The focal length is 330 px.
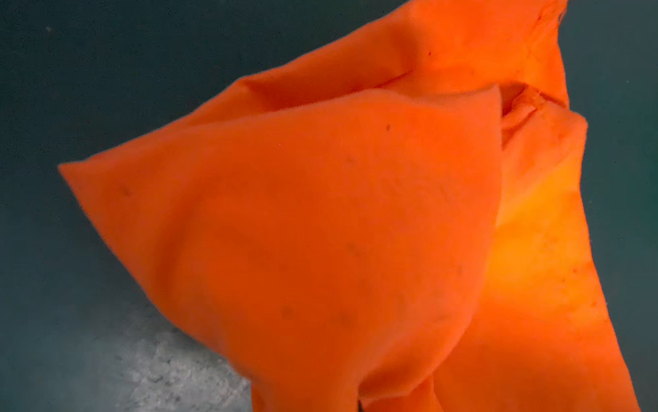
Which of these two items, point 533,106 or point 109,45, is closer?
point 109,45

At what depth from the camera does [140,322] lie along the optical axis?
4.53 inches

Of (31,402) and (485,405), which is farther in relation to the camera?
(485,405)

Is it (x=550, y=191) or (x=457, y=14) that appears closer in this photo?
(x=457, y=14)

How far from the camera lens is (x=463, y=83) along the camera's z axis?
0.132m

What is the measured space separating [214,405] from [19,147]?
0.349ft

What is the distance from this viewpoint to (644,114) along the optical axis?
17.5 centimetres

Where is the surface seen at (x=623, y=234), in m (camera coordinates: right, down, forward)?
(0.157, 0.015, 0.177)

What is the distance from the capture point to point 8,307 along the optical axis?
0.104 meters

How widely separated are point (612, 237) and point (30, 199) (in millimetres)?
256

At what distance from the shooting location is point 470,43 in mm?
128

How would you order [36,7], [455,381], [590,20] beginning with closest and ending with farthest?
1. [36,7]
2. [455,381]
3. [590,20]

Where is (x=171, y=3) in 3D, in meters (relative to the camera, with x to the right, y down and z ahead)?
(-0.052, -0.062, 0.112)

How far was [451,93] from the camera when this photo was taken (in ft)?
0.424

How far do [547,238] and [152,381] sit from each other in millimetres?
175

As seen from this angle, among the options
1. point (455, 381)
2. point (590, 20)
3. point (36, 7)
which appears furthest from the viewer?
point (590, 20)

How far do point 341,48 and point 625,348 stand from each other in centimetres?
21.7

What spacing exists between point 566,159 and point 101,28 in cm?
18.5

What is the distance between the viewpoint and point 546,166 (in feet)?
0.467

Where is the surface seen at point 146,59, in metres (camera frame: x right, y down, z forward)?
(-0.060, -0.045, 0.111)

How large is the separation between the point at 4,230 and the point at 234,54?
91 millimetres

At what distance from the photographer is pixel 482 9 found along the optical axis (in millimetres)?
125

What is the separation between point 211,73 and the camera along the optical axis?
0.117 m
